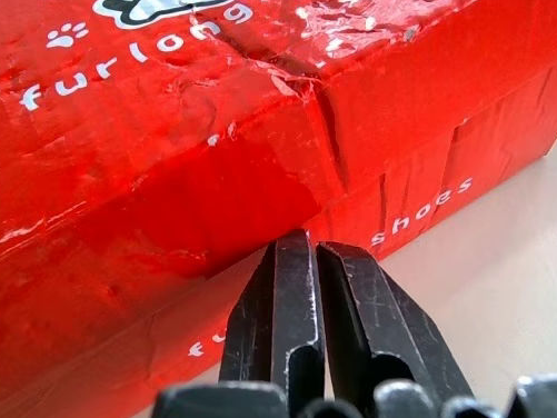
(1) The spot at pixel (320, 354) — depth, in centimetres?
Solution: Approximately 6.5 cm.
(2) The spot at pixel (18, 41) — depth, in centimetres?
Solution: Approximately 9.8 cm.
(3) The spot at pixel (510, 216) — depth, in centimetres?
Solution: Approximately 16.0 cm.
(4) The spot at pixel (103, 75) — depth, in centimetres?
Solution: Approximately 8.8 cm.
